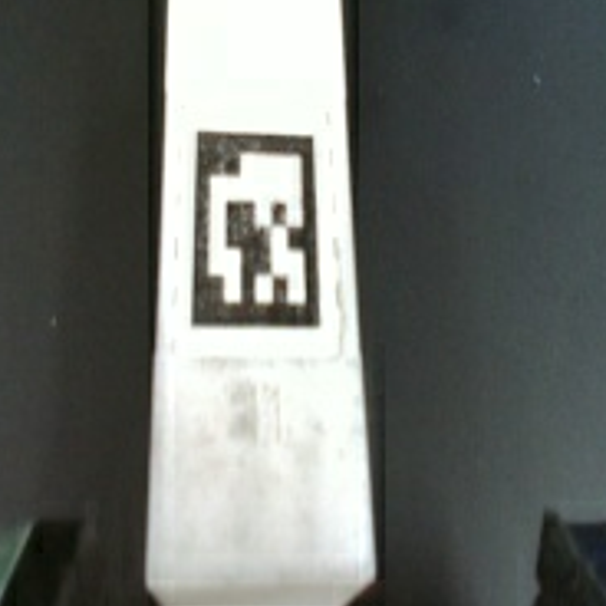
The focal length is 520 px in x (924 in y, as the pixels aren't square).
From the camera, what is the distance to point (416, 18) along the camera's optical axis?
13.6 cm

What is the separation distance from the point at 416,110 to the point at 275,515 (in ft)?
0.254

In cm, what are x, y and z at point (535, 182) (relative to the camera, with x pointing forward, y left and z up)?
(12.8, -5.6, 1.6)

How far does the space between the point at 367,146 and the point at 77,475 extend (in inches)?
2.96

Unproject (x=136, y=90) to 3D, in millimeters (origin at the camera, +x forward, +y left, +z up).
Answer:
(120, 39, 28)

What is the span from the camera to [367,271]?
116 mm

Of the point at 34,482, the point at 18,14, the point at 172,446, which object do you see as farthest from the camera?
the point at 18,14

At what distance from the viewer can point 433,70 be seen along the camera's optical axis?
0.132 m

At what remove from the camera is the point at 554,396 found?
4.51 inches

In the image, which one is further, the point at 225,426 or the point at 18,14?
the point at 18,14

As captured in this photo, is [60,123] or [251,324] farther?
[60,123]

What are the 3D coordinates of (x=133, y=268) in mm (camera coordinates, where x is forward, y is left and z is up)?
(110, 36, 4)

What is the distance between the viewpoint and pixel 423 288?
0.384ft

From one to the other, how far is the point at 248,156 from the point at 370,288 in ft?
0.129

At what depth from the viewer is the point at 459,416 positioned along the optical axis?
111 millimetres

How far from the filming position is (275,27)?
0.307 ft

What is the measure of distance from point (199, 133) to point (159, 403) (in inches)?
1.06

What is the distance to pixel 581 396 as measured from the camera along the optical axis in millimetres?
115

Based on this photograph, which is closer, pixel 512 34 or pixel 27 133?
pixel 27 133

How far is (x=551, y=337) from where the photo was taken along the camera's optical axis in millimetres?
118

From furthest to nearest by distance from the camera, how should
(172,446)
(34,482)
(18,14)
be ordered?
(18,14) > (34,482) > (172,446)

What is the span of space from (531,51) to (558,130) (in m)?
0.014

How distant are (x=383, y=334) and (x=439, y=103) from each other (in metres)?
0.039
